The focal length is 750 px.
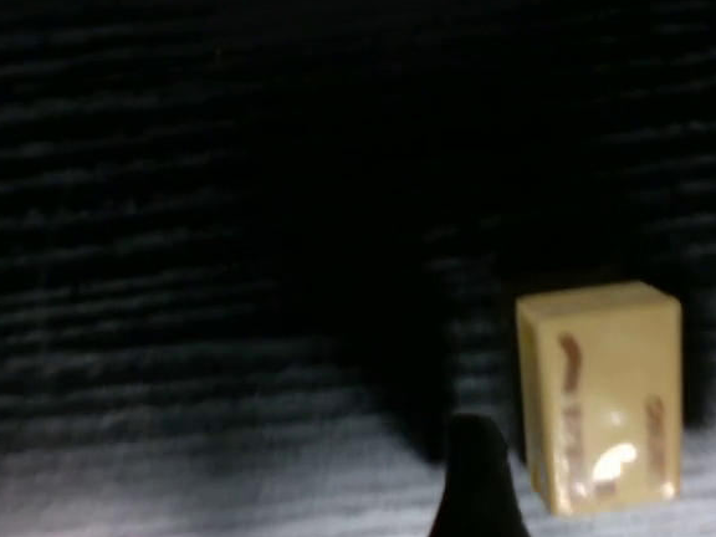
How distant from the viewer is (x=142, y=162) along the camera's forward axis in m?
0.128

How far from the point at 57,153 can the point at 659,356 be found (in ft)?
0.340

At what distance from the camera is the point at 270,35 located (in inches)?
4.94

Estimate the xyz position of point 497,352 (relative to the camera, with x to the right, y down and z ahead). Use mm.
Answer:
(26, 15, 137)

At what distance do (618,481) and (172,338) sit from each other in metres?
0.080

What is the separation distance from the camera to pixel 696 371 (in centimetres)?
13.9

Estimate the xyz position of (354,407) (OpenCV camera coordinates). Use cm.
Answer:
(-0.1, 2.6, 13.8)

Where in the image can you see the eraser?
[602, 395]

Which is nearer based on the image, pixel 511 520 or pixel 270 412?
pixel 511 520

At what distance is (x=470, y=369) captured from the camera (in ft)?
0.452

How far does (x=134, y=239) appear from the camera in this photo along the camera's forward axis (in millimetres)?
131

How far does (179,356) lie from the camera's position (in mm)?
135

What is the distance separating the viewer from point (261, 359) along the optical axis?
0.135m

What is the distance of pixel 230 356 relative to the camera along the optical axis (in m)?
0.135

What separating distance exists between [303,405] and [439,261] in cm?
3.6

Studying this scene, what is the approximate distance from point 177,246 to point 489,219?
55 millimetres

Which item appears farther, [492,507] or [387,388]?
[387,388]
